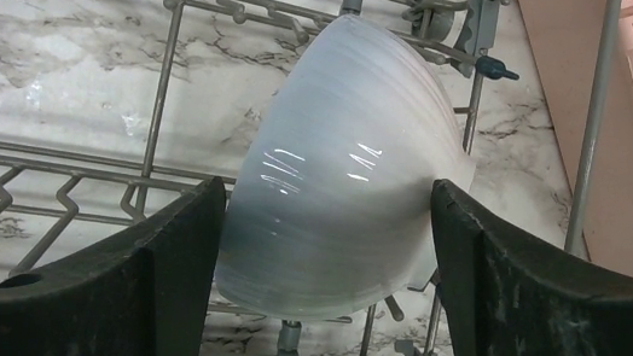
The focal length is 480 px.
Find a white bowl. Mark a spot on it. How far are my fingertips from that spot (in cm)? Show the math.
Where the fingertips would meet: at (331, 192), depth ≈ 14.9 cm
White bowl: at (326, 226), depth ≈ 13.6 cm
Ahead = object depth - fingertip depth = 13.6 - 14.9 = -1.3 cm
Right of the fingertips ≈ -0.1 cm
Down from the fingertips ≈ 0.8 cm
Distance = √(ahead² + right² + down²) = √((-1.3)² + (-0.1)² + 0.8²) = 1.5 cm
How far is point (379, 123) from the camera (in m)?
0.142
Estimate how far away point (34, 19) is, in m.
0.256
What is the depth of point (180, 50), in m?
0.277
